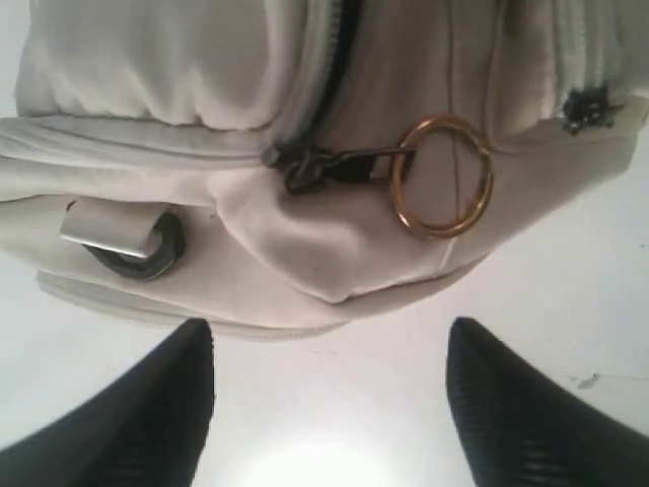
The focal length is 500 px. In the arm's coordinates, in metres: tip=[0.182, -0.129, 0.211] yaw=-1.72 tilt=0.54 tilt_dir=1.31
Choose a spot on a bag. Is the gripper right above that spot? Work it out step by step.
Bag: at (195, 147)
Spot straight below the gripper: (359, 325)
Gap right in the picture ≈ -0.036 m
Gap up in the picture ≈ 0.046 m
Picture right, in the arm's axes = (cos(yaw), sin(yaw)) = (cos(-1.72), sin(-1.72)) = (-0.149, -0.989)
Picture up, in the arm's axes = (-sin(yaw), cos(yaw)) = (0.989, -0.149)
Move = gap right × picture right + gap up × picture up = -0.036 × (-0.149, -0.989) + 0.046 × (0.989, -0.149) = (0.051, 0.029) m
Goal = tip + move = (0.182, -0.129) + (0.051, 0.029) = (0.233, -0.100) m
Length of the move = √(0.051² + 0.029²) = 0.059 m
Lined up (within 0.02 m)? 0.059 ≥ 0.02, so no
